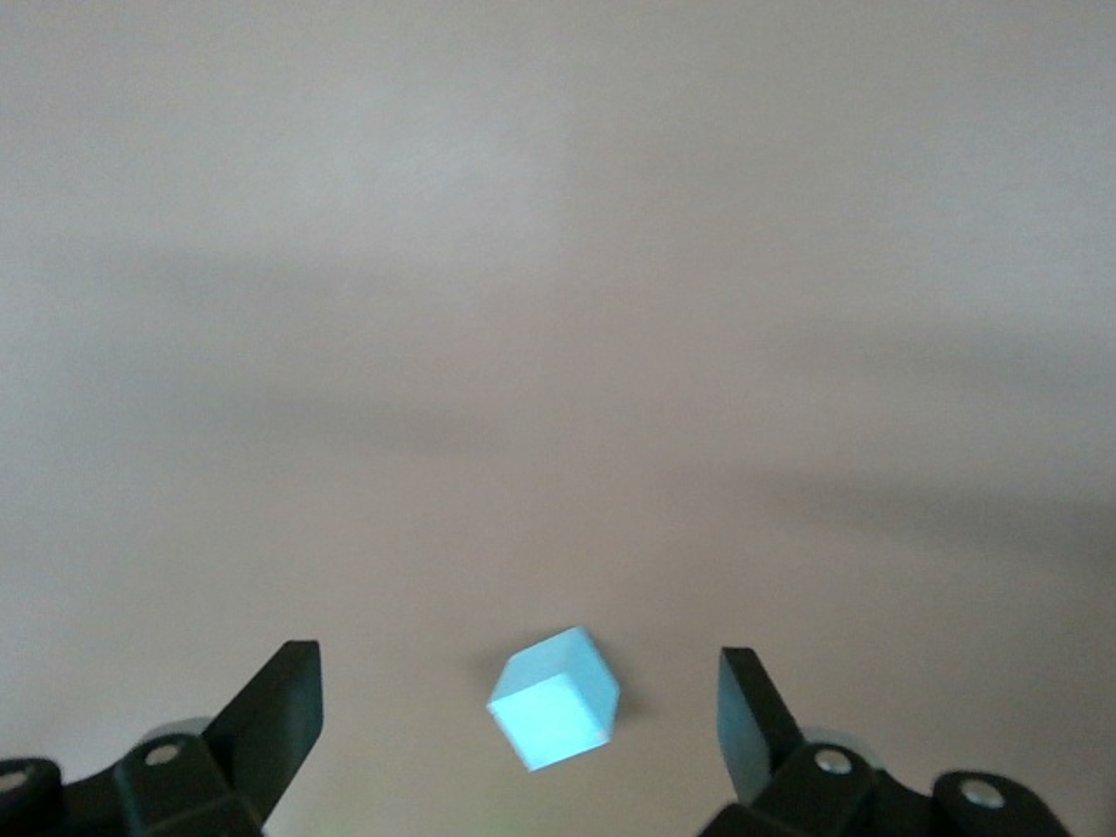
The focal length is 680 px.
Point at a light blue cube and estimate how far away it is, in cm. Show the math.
Pixel: (553, 700)
Edge pixels: (501, 728), (611, 673)
Size in the image = √((611 - 501)² + (728 - 673)²) = 123 px
True size ≈ 8.8 cm
Depth = focal length × true size / size in the image = 680 × 8.8 / 123 = 48.7 cm
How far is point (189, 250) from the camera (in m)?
0.474
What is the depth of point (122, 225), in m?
0.478
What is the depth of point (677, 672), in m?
0.487
